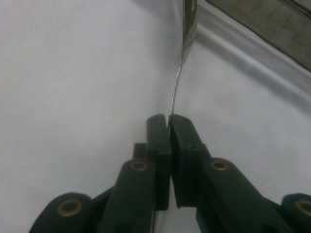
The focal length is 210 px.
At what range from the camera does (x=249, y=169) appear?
122 millimetres

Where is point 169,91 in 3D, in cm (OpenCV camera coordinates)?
(0.8, -1.5, 12.5)

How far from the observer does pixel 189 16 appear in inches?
4.98

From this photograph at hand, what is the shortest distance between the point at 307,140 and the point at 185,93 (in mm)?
76

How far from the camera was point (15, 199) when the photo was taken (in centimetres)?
11.1

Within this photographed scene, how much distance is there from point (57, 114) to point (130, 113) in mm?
42

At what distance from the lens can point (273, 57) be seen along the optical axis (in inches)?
5.13

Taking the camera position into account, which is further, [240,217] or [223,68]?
[223,68]

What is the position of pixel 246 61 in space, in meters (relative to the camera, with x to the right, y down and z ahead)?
(0.055, -0.033, 0.130)

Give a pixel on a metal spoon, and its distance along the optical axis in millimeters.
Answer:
(177, 83), 126 millimeters

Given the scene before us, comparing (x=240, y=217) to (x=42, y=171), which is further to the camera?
(x=42, y=171)

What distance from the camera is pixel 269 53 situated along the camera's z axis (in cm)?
13.0

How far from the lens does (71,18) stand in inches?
4.98

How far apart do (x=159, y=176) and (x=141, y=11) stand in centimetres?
10.3

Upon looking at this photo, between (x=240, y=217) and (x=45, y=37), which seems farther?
(x=45, y=37)

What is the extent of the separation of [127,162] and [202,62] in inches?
3.30

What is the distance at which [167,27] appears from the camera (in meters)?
0.13

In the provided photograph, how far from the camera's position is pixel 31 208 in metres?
0.11
